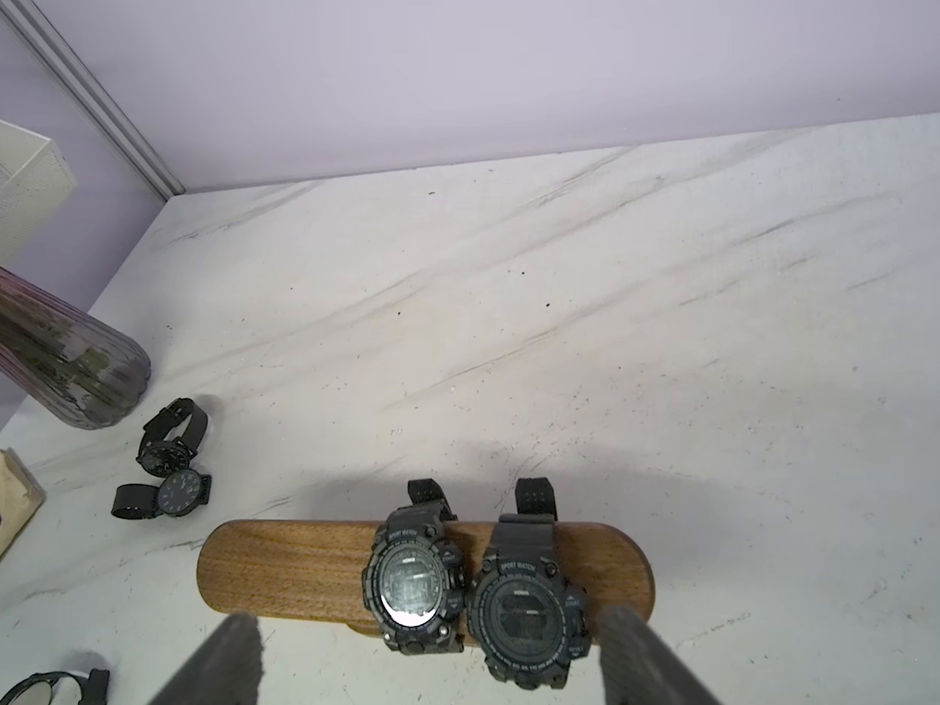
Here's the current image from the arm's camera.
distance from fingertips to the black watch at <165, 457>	43.3 centimetres
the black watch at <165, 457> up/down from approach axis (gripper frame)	19.8 centimetres down
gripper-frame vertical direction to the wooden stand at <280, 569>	Down
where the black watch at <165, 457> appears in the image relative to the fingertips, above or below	Above
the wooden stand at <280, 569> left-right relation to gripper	Left
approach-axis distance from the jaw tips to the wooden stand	14.1 centimetres
